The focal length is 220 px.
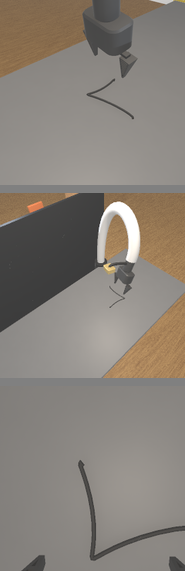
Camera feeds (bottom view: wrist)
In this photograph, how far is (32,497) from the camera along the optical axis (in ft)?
0.88

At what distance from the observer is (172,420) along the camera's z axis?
24.0 cm

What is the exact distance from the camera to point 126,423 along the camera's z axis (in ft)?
0.81

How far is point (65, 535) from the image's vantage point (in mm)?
260

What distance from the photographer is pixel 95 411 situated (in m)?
0.25

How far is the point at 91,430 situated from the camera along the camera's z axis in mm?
255

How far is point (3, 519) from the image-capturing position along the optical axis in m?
0.27
